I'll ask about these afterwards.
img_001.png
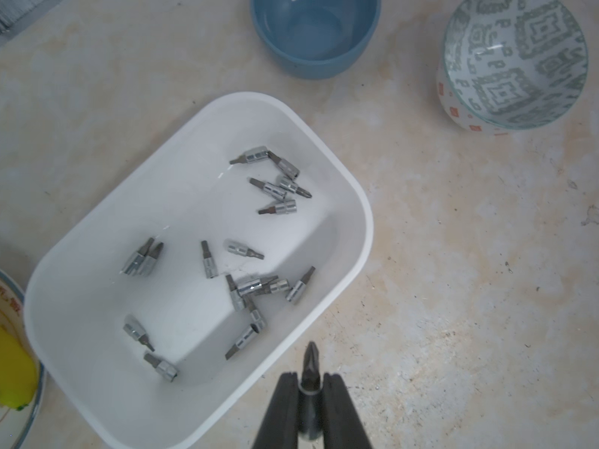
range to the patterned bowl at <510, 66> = 23.7 centimetres
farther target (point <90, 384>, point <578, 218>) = Point <578, 218>
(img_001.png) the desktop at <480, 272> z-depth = 23.6 centimetres
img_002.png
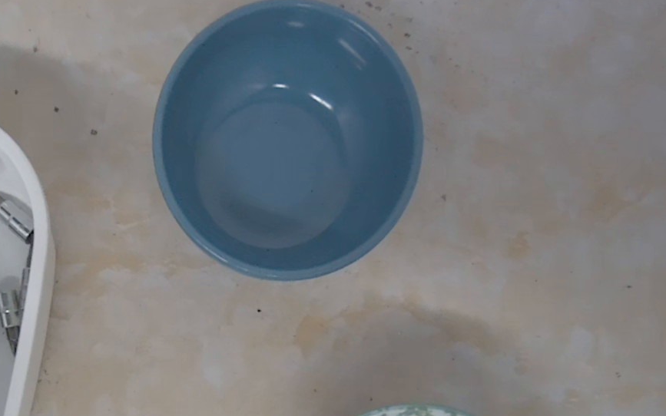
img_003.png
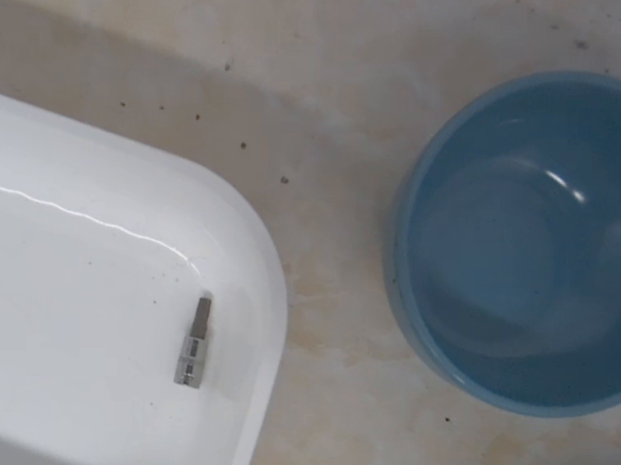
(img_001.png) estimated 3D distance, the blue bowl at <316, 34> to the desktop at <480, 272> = 27.1 centimetres
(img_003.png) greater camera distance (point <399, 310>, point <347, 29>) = Point <347, 29>
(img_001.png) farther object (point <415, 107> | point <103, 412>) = Point <415, 107>
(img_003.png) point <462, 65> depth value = 29.1 centimetres
